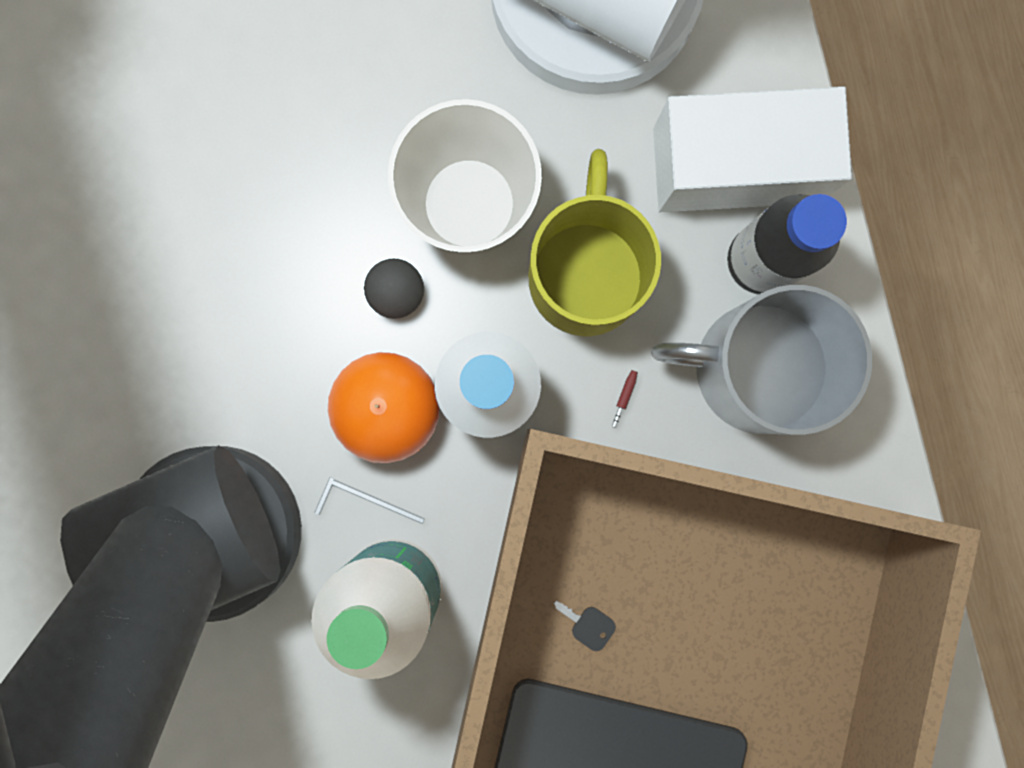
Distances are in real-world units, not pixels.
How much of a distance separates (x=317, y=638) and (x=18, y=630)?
26.1cm

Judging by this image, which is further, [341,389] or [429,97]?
[429,97]

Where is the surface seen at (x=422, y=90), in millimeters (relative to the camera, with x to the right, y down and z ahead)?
(-60, -198, 789)

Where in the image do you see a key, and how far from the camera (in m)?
(590, 626), 0.769 m

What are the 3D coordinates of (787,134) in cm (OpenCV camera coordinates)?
(16.8, -15.2, 71.1)

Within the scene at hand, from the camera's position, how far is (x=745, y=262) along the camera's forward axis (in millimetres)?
734

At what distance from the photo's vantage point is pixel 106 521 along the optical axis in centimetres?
64.0

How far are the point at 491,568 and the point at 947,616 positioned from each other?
0.285 m

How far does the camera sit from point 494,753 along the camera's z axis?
2.523ft

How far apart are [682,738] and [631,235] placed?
328 mm

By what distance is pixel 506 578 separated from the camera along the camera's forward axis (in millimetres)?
657

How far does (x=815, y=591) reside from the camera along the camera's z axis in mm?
774

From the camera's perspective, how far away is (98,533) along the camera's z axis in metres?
0.638

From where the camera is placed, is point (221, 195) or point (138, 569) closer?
point (138, 569)

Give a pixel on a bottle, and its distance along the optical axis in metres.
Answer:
(787, 242), 0.663 metres

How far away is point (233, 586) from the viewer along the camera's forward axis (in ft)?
2.130

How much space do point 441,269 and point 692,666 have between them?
0.312 m

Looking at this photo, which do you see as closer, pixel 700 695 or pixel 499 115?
pixel 499 115

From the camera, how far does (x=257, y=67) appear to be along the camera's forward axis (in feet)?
2.590
